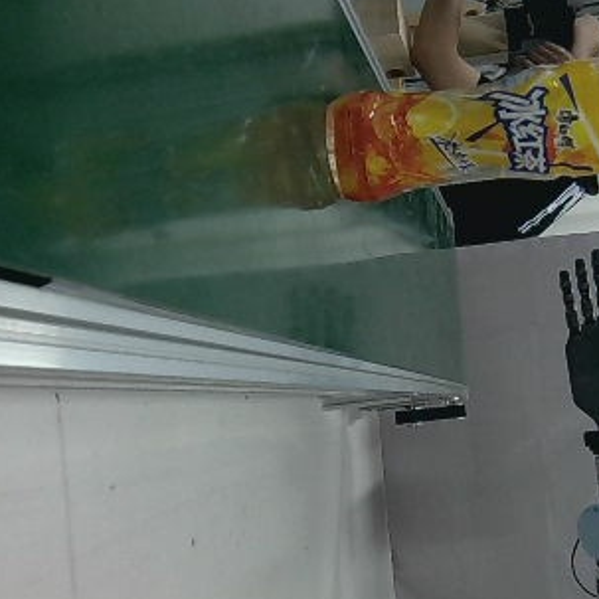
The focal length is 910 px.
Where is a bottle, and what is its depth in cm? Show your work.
Pixel: (572, 119)
Opposite edges: (508, 80), (522, 176)
Span in pixels = sqrt((522 - 508)**2 + (176 - 80)**2) = 97 px
Actual span ~ 5.4 cm
Depth = focal length * actual span / span in pixels = 910 * 5.4 / 97 = 50.7 cm
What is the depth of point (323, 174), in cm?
51.8
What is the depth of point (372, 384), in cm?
63.2
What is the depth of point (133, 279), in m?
0.26
